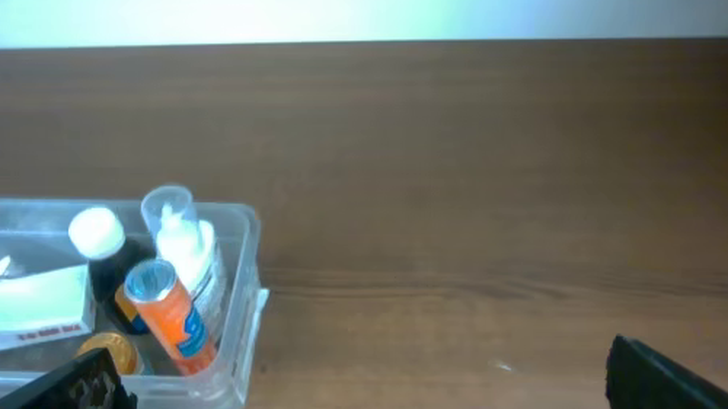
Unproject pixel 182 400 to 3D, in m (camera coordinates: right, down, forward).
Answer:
(-0.112, 0.121, 0.286)

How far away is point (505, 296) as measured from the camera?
40.2cm

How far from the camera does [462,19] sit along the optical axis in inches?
26.26

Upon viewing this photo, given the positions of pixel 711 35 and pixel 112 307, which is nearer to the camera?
pixel 112 307

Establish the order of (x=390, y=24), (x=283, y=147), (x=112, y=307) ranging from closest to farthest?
(x=112, y=307) → (x=283, y=147) → (x=390, y=24)

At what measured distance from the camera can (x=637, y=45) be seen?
0.675m

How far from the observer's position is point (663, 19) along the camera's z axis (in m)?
0.676

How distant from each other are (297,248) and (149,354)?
0.150m

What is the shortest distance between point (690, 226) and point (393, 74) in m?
0.370

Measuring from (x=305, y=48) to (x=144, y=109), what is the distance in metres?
0.234

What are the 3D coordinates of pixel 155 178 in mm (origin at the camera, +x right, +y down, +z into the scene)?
(-223, -28, 493)

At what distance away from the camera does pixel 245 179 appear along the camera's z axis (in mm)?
492

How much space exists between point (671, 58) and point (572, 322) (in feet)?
1.532

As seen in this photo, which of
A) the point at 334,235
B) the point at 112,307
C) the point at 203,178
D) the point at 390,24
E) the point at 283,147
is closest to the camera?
the point at 112,307

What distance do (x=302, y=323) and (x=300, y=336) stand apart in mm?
12

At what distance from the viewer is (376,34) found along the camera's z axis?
67.9 cm

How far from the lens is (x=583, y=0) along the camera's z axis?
652mm

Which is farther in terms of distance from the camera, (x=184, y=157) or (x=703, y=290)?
(x=184, y=157)

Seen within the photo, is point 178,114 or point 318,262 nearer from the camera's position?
point 318,262

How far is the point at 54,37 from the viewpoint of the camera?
66.3cm

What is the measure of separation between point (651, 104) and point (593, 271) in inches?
11.24

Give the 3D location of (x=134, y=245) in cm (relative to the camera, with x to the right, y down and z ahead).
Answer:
(-16.8, 3.0, 33.7)

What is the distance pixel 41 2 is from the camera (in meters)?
0.625
